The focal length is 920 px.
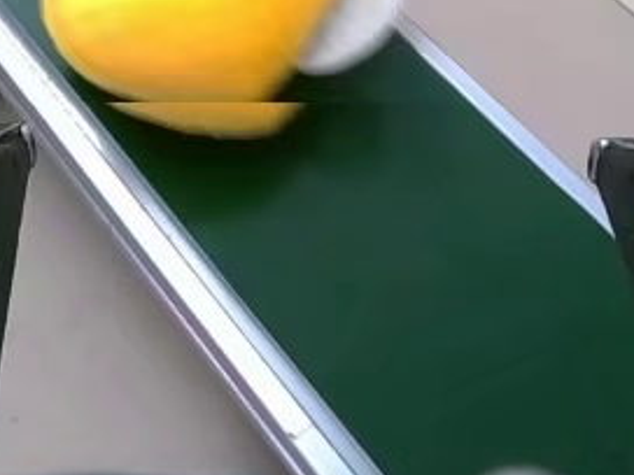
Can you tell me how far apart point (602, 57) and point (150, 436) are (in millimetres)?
205

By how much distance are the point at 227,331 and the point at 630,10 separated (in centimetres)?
22.7

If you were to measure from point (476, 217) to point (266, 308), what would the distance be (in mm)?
54

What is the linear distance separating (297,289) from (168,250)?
1.14 inches

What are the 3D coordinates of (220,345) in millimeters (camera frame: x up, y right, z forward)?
(-22, -20, 194)

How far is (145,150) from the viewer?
0.211 m

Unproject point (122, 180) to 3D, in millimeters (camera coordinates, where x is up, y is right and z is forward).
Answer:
(13, -44, 206)

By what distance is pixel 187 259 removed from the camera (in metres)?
0.201

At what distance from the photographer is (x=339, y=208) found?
213mm

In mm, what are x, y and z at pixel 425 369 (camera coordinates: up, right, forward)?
(-27, 22, 198)

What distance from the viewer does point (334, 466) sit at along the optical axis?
0.607 feet

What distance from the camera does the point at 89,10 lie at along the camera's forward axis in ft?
0.638

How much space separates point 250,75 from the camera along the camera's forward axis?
20.6 centimetres

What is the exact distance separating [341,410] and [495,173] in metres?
0.070

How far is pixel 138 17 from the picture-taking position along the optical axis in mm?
193

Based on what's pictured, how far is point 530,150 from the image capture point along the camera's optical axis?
0.747 feet

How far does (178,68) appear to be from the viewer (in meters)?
0.199
